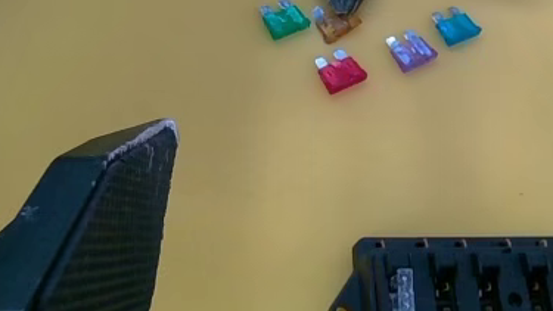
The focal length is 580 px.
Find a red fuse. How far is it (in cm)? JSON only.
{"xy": [341, 74], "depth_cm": 24.3}
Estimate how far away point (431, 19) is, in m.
0.267
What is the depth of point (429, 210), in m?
0.219
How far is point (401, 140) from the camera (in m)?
0.234
